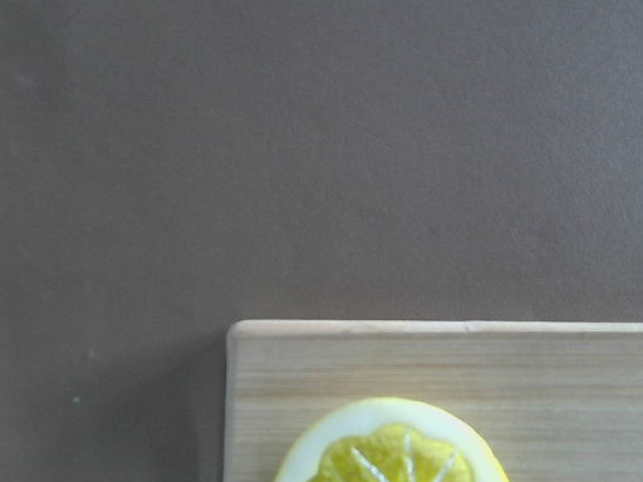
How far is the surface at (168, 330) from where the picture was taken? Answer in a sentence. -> In this image, the depth of the surface at (168, 330) is roughly 17.4 centimeters.
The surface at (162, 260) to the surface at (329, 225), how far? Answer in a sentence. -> Measured in 3D, the distance from the surface at (162, 260) to the surface at (329, 225) is 5.1 centimeters.
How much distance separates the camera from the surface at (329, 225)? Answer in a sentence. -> From the look of it, the surface at (329, 225) is 17.5 centimeters from the camera.
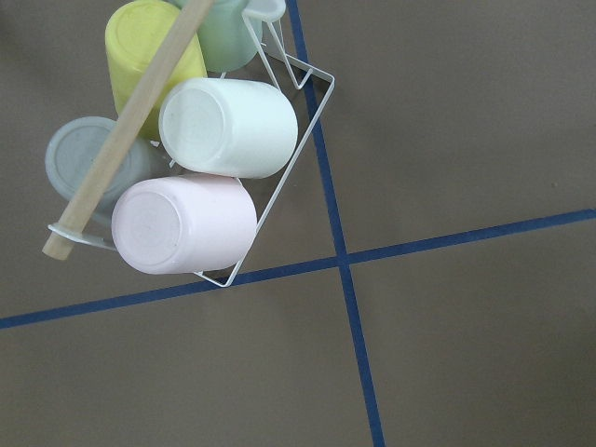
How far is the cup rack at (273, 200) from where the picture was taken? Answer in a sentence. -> In this image, the depth of the cup rack at (273, 200) is roughly 41.4 centimeters.
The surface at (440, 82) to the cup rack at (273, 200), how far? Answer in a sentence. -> Measured in 3D, the distance from the surface at (440, 82) to the cup rack at (273, 200) is 19.9 centimeters.
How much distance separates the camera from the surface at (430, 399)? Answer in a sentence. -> From the look of it, the surface at (430, 399) is 38.4 centimeters from the camera.
